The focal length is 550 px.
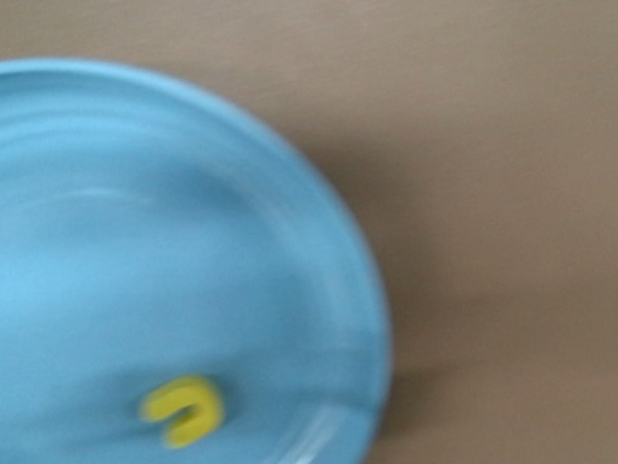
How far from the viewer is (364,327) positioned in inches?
7.38

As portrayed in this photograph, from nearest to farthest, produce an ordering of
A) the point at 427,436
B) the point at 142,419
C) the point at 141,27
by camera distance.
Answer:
the point at 141,27, the point at 142,419, the point at 427,436

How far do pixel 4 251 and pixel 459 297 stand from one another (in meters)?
0.165

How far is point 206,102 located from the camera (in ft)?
0.533

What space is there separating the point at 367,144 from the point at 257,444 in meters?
0.120

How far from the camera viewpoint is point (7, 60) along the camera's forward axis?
0.175m

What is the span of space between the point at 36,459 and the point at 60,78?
0.139 m

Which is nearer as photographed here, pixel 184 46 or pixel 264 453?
pixel 184 46

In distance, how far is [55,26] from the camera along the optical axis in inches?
6.88

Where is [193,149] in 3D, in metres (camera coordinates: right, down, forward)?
(-0.037, -0.026, 0.179)

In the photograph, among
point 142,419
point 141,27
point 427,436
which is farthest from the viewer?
point 427,436

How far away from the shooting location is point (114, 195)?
0.183 metres

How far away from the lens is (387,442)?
22.5 cm

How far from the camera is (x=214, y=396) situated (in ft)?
0.663

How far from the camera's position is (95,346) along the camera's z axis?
0.194 metres

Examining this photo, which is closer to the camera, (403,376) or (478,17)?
(478,17)

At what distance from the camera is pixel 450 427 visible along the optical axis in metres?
0.227

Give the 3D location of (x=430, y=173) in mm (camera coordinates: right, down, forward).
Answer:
(44, -21, 201)

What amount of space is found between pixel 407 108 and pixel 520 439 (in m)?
0.150

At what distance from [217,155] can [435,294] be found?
0.098 m

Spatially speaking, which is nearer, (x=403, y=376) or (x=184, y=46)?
(x=184, y=46)

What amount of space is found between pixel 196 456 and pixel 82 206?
0.337 feet

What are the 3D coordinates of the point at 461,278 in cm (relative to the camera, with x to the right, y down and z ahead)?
(5.9, 1.8, 21.2)
